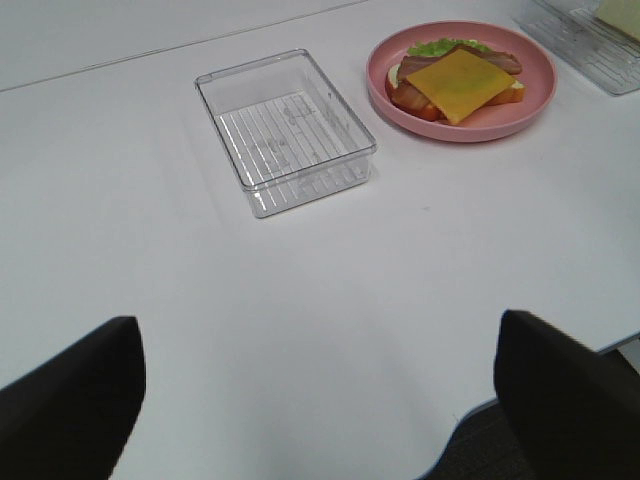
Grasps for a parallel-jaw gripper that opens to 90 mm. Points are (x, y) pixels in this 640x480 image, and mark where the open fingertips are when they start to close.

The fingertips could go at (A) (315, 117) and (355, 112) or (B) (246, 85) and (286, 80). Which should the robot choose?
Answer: A

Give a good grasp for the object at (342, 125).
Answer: [[220, 168], [239, 159]]

